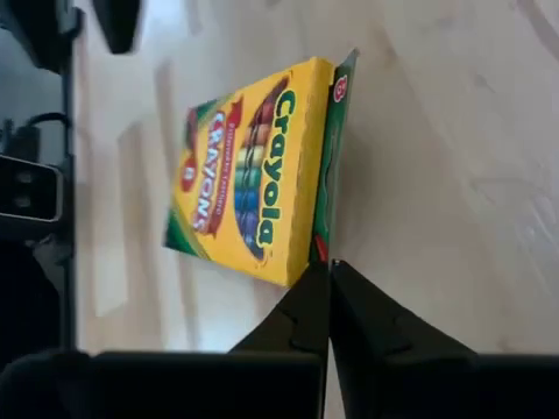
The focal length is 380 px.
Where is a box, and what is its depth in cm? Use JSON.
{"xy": [240, 217], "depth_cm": 13.0}
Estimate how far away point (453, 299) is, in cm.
11.4
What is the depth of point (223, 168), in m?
0.144
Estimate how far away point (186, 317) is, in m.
0.178
